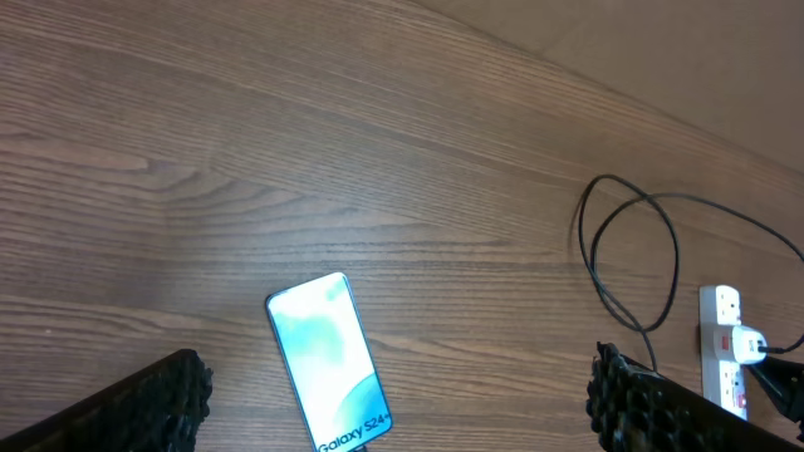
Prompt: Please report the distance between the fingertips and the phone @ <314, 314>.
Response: It's 291 millimetres.

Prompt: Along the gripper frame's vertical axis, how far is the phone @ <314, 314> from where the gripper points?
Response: It's 163 millimetres down in the gripper's frame.

